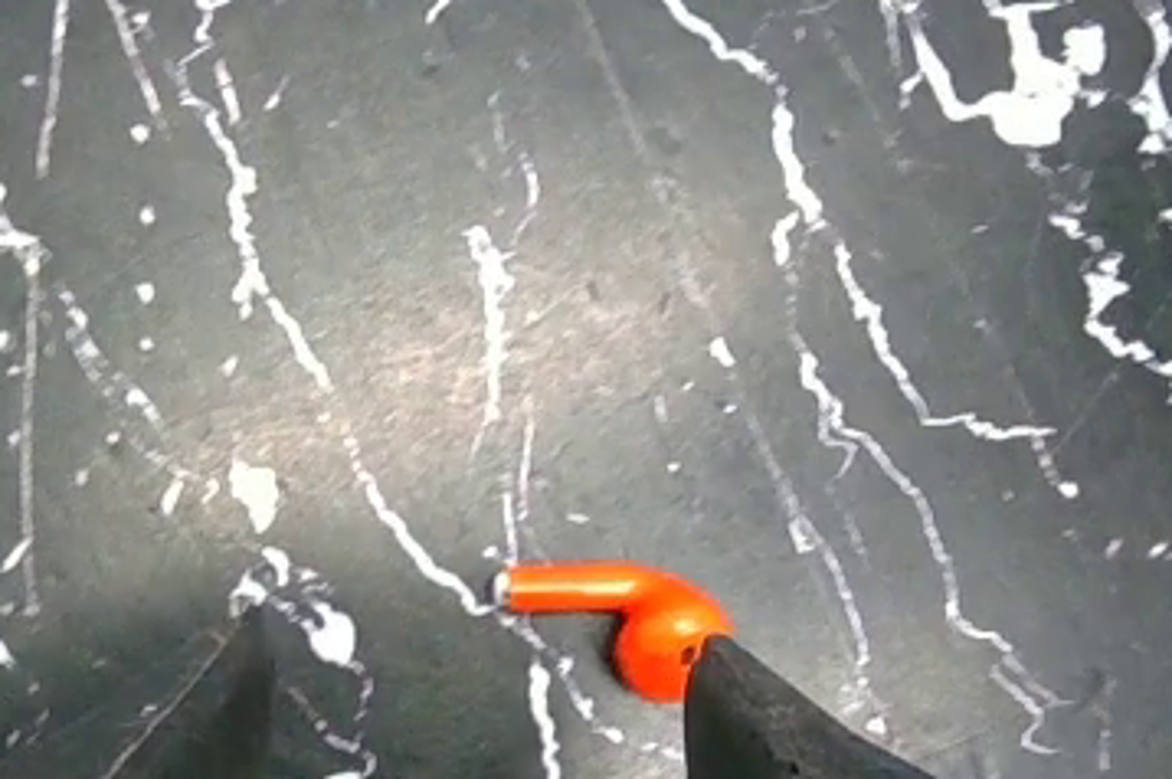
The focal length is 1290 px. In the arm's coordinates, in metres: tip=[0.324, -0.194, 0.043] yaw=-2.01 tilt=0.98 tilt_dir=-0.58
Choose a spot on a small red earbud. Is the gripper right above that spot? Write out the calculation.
Small red earbud: pixel (666, 616)
Where the gripper would land: (432, 659)
Gap right in the image ≈ 0.031 m
Gap up in the image ≈ 0.006 m
Image right, in the arm's axes = (cos(yaw), sin(yaw)) = (cos(-2.01), sin(-2.01)) = (-0.425, -0.905)
Image up, in the arm's axes = (-sin(yaw), cos(yaw)) = (0.905, -0.425)
Move = gap right × image right + gap up × image up = 0.031 × (-0.425, -0.905) + 0.006 × (0.905, -0.425) = (-0.008, -0.031) m
Target = tip + move = (0.324, -0.194) + (-0.008, -0.031) = (0.316, -0.225) m
Distance to move = √((-0.008)² + (-0.031)²) = 0.032 m
Lined up (within 0.02 m)? 0.032 ≥ 0.02, so no
